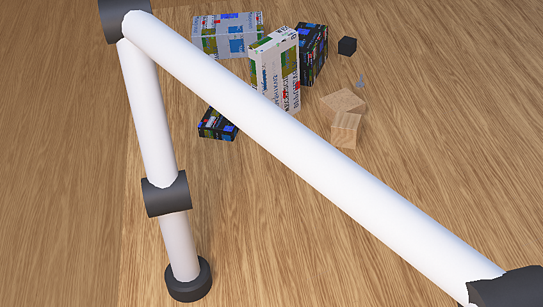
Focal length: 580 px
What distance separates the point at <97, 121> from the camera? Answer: 2.44 metres.
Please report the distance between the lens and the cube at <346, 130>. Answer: 1.07 metres.
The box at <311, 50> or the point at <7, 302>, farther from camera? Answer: The point at <7, 302>.
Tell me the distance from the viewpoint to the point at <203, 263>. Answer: 0.87 metres.
